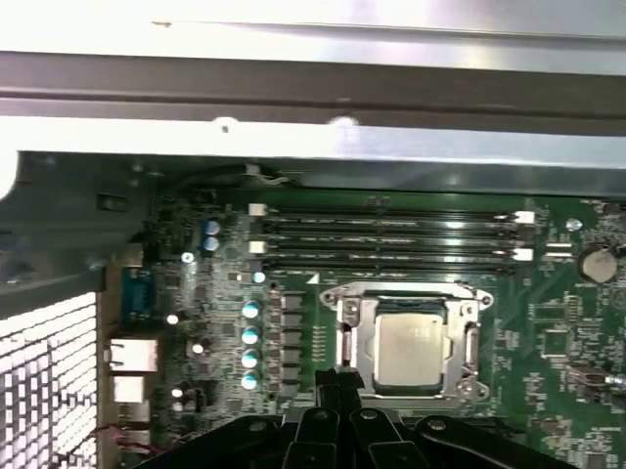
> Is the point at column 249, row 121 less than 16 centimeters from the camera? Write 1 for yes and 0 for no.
1
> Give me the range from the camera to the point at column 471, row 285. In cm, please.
It's 22.9 centimeters away.
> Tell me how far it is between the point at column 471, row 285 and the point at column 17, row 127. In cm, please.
About 22.3 centimeters apart.
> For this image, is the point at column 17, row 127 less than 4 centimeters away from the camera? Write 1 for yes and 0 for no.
0
